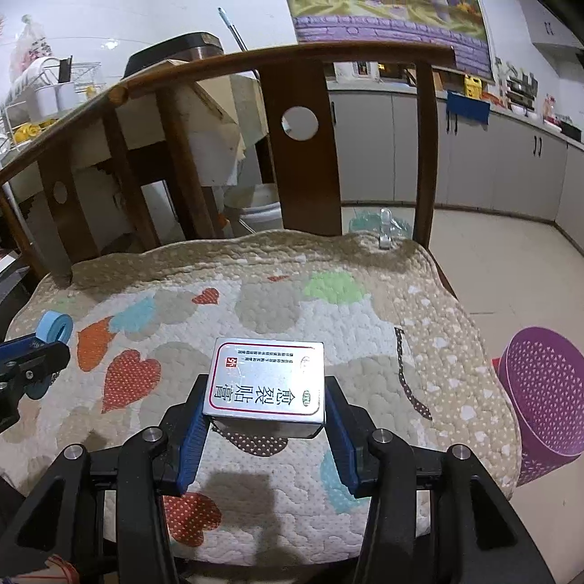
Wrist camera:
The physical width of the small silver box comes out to 4.4cm.
